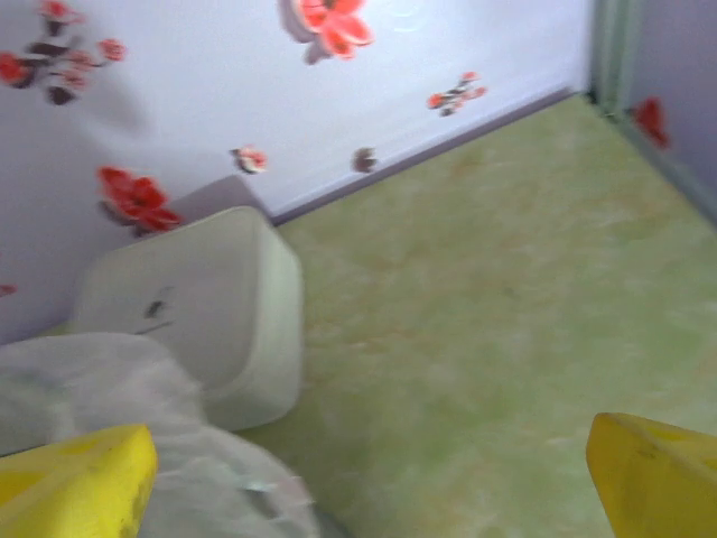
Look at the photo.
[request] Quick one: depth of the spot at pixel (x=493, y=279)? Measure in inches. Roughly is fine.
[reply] 17 in
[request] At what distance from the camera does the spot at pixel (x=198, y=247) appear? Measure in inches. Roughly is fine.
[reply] 19 in
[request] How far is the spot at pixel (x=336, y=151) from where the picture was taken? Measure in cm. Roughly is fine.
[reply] 56 cm
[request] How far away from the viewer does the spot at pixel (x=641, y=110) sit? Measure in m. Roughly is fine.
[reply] 0.52 m
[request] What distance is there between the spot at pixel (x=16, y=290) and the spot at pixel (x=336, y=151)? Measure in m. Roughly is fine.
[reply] 0.51 m
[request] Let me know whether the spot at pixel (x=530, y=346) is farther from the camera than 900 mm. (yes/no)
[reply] no
